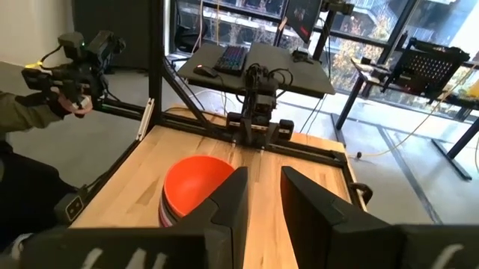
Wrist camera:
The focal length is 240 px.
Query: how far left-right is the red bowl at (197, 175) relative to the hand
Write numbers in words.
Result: Left: eleven centimetres
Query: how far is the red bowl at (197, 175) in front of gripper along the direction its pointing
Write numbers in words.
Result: Thirty-three centimetres
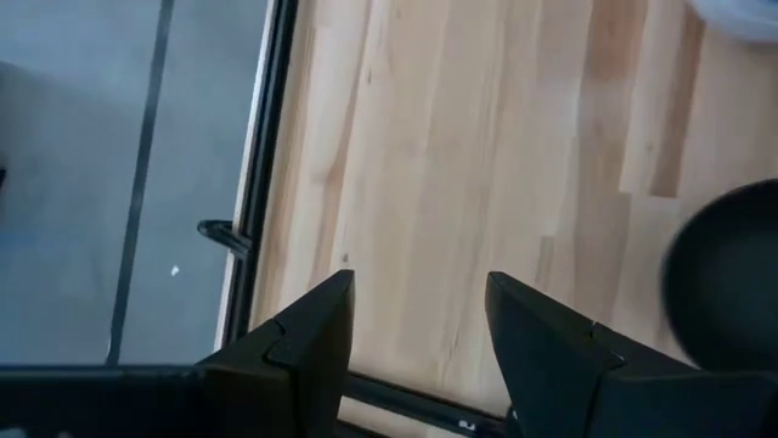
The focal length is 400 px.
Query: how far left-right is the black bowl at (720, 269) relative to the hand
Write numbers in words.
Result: Right: twenty-four centimetres
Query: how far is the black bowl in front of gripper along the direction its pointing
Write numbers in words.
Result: Seventeen centimetres
